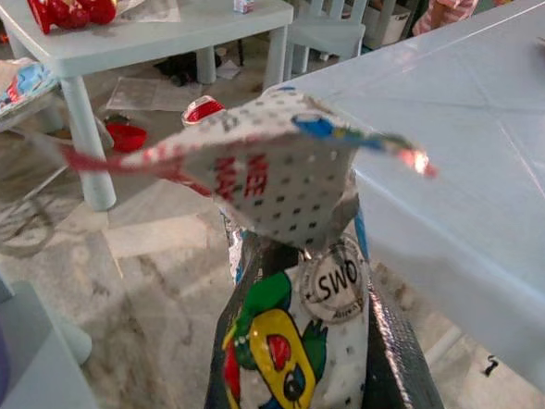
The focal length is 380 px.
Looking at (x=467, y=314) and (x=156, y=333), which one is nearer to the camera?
(x=467, y=314)

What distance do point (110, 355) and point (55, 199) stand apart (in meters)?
0.55

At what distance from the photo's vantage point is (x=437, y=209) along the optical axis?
6.63 inches

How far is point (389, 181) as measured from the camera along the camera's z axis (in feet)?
0.58

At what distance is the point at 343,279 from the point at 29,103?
3.218ft

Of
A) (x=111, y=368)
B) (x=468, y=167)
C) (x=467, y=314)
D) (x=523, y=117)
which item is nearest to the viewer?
(x=467, y=314)

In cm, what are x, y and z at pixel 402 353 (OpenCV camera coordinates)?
(2.1, 2.5, 6.2)

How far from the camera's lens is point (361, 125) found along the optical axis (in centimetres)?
21.0

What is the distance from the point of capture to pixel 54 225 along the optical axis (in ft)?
3.54

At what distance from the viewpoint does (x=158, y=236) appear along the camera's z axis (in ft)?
3.59

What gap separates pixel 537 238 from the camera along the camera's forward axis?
0.16 m

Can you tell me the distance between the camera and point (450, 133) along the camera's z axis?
0.710 feet

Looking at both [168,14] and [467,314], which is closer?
[467,314]

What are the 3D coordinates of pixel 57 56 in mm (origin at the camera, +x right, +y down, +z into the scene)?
(-473, -325, 816)

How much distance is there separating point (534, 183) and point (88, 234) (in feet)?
3.62

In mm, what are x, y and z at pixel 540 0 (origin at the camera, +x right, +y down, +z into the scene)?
(350, -266, 485)

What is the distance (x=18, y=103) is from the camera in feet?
2.73

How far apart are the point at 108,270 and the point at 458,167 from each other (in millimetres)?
985

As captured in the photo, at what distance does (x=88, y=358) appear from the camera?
0.85m

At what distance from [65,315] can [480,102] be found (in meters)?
0.97

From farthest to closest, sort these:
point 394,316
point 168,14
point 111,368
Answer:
point 168,14
point 111,368
point 394,316

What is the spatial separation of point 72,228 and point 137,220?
0.18 m

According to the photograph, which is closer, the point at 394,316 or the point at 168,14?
the point at 394,316
